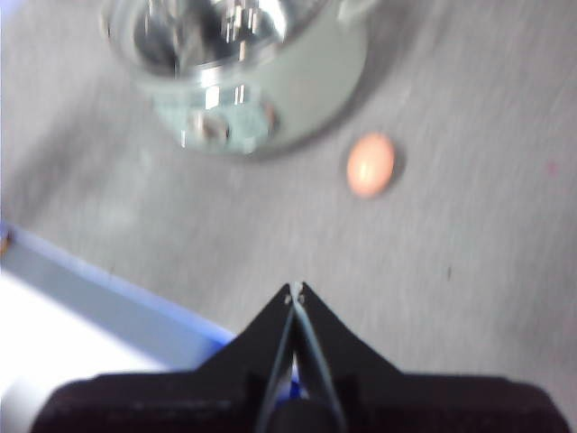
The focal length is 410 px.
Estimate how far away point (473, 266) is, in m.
0.346
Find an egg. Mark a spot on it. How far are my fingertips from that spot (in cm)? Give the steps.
Where the fingertips would meet: at (295, 293), depth ~ 13.4 cm
Egg: at (371, 163), depth ~ 37.5 cm
Ahead = object depth - fingertip depth = 37.5 - 13.4 = 24.1 cm
Right of the fingertips ~ 7.1 cm
Down from the fingertips ~ -7.3 cm
Straight-line distance = sqrt(ahead**2 + right**2 + down**2) = sqrt(24.1**2 + 7.1**2 + (-7.3)**2) = 26.2 cm
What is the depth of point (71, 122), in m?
0.577
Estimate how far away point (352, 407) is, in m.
0.063
